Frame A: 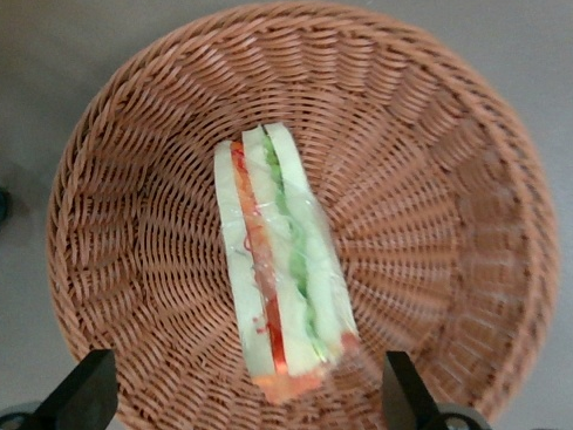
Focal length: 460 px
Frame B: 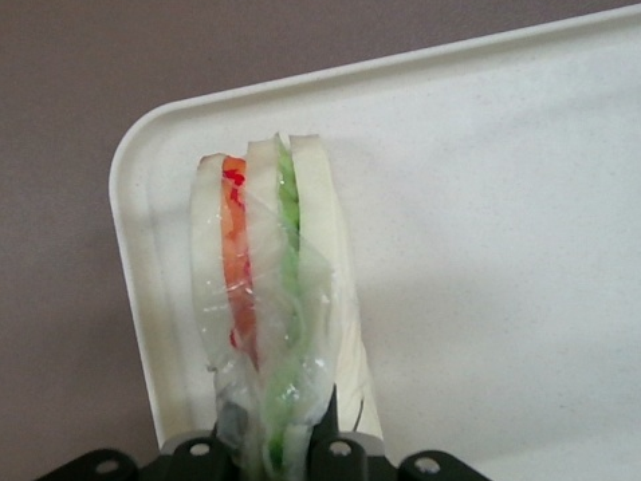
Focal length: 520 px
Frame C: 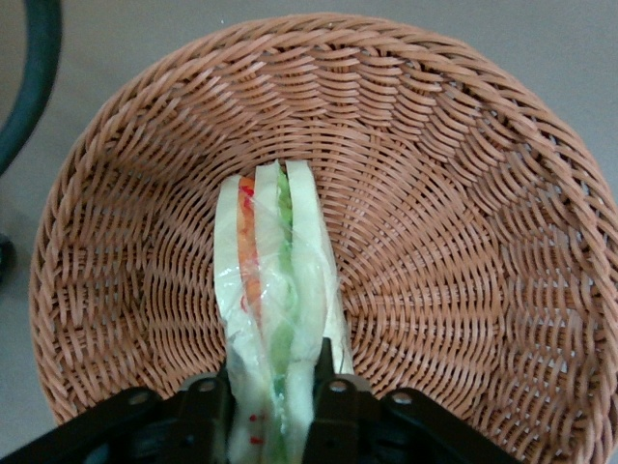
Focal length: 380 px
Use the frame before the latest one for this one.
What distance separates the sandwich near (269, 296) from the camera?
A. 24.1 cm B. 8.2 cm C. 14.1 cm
C.
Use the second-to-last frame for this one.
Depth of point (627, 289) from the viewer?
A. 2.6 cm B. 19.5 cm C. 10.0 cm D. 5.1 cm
B.
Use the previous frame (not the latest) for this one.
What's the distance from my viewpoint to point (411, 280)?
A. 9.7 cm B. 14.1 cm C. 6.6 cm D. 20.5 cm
D.
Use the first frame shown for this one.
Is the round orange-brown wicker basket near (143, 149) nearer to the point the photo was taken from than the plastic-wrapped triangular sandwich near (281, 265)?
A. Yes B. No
B.
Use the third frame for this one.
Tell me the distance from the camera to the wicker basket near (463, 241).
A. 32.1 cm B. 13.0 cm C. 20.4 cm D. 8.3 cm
C.
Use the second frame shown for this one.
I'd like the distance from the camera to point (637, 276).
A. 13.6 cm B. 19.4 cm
B.
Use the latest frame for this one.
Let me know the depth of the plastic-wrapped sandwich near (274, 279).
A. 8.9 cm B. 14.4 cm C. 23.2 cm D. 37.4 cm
B.
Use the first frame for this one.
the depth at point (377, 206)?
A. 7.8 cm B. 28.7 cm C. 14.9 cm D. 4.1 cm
B.
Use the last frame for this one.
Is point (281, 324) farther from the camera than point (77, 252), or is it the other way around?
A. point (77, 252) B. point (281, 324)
A.
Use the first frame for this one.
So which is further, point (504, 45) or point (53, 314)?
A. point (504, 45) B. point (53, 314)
B.
